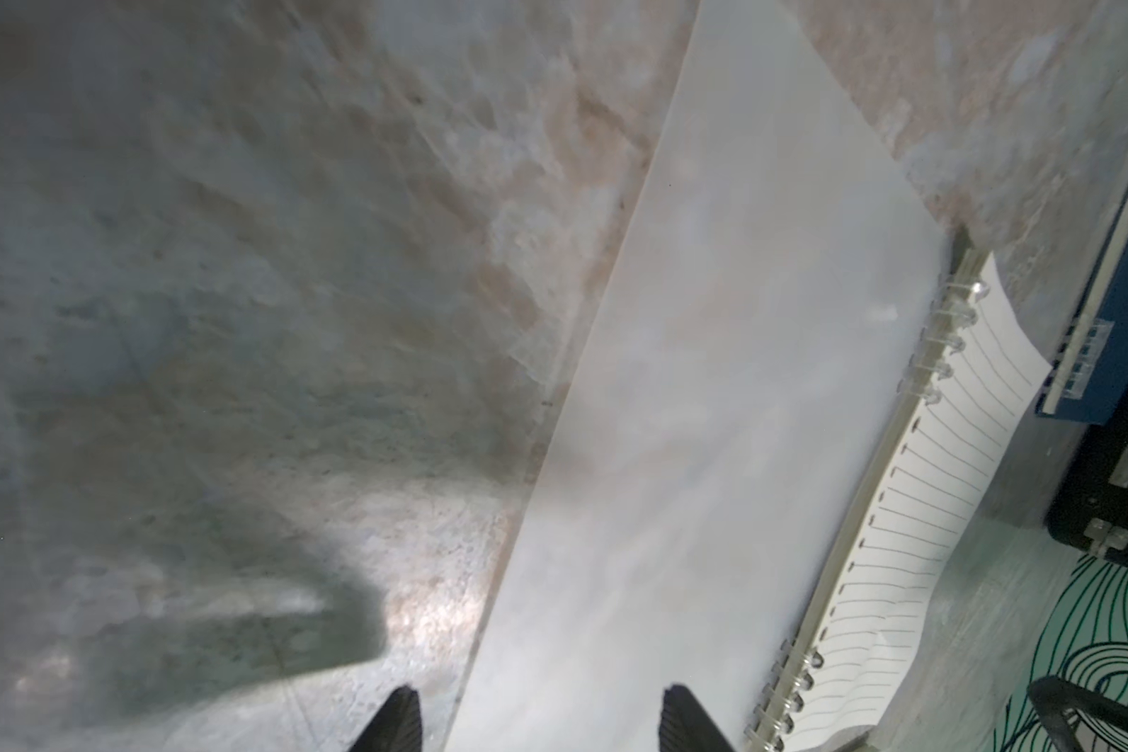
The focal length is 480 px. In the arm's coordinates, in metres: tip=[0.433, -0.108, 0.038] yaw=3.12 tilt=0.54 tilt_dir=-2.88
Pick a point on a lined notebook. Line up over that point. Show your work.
Lined notebook: at (975, 369)
Going straight down, the gripper lands at: (481, 610)
Gap right in the image ≈ 0.244 m
Gap up in the image ≈ 0.032 m
Image right, in the arm's axes = (cos(yaw), sin(yaw)) = (cos(3.12), sin(3.12)) = (-1.000, 0.022)
Image up, in the arm's axes = (-sin(yaw), cos(yaw)) = (-0.022, -1.000)
Move = gap right * image right + gap up * image up = 0.244 * (-1.000, 0.022) + 0.032 * (-0.022, -1.000) = (-0.245, -0.027) m
New position = tip + move = (0.433, -0.108) + (-0.245, -0.027) = (0.188, -0.135) m
Length of the move = sqrt((-0.245)^2 + (-0.027)^2) = 0.246 m
Lined up to begin with (within 0.02 m)? 0.246 >= 0.02, so no
